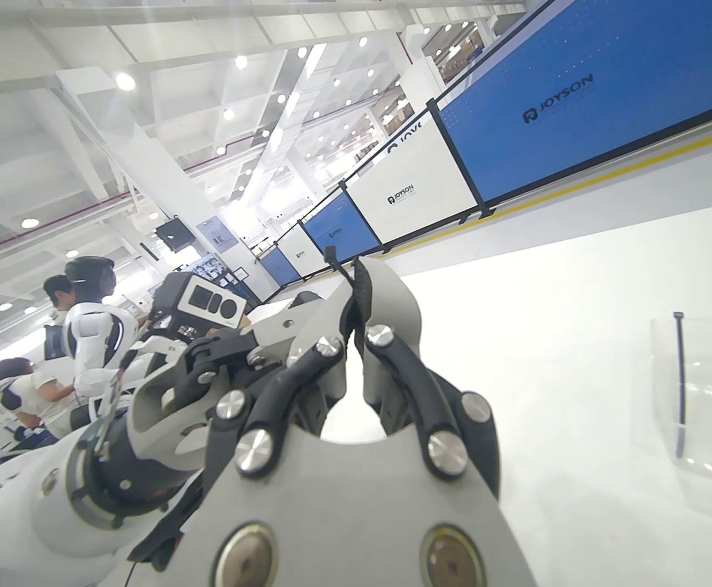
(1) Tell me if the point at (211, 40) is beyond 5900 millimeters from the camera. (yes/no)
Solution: no
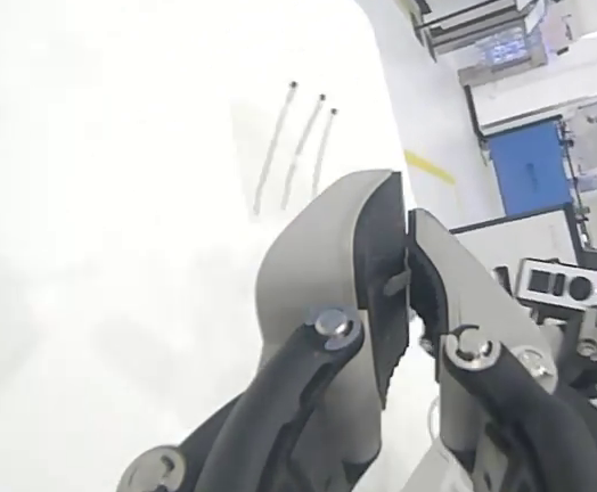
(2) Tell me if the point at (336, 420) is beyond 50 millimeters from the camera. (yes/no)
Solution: yes
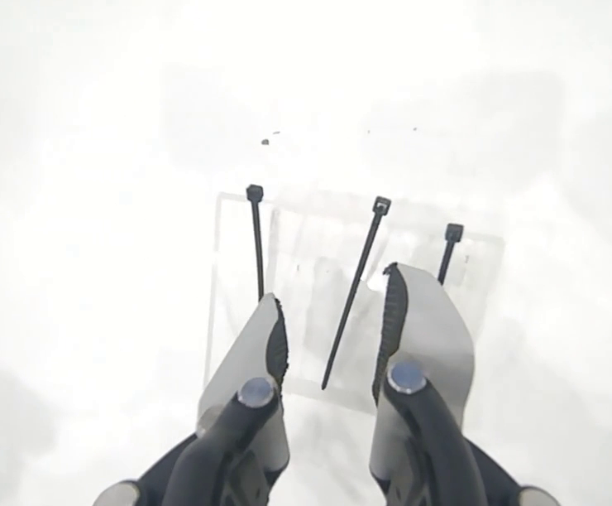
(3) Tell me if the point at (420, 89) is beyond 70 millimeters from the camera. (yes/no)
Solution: yes
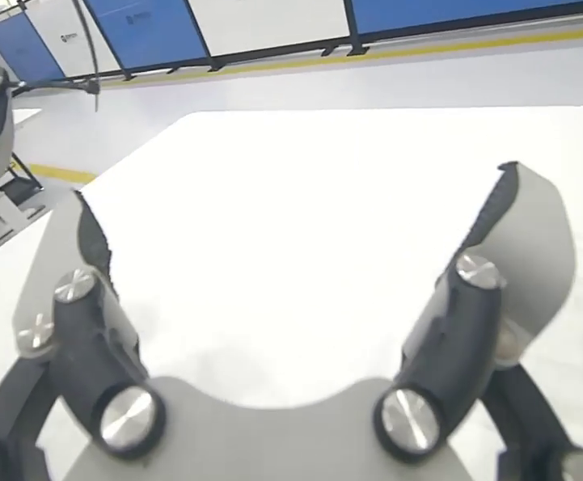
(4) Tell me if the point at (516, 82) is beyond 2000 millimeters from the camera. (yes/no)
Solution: no
